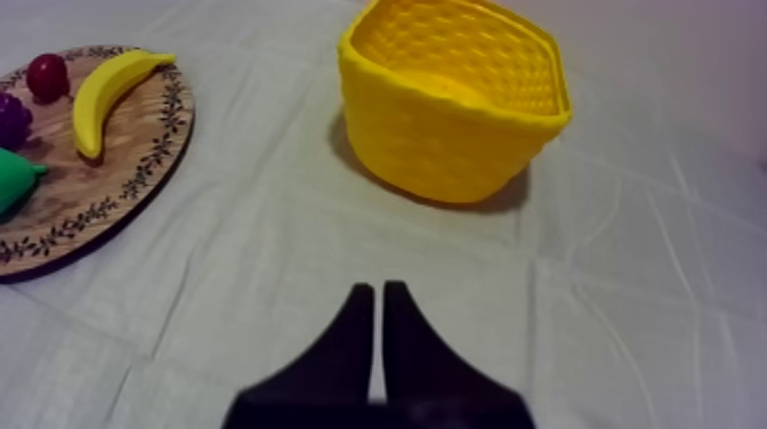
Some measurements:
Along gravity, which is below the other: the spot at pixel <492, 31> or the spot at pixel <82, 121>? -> the spot at pixel <82, 121>
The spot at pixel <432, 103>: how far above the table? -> approx. 10.2 cm
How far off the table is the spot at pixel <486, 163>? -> approx. 6.0 cm
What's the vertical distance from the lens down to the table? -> approx. 25.8 cm
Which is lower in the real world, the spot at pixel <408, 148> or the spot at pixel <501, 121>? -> the spot at pixel <408, 148>
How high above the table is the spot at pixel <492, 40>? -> approx. 6.7 cm
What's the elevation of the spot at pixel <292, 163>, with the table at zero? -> approx. 0.0 cm
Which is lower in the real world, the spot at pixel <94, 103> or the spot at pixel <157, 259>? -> the spot at pixel <157, 259>
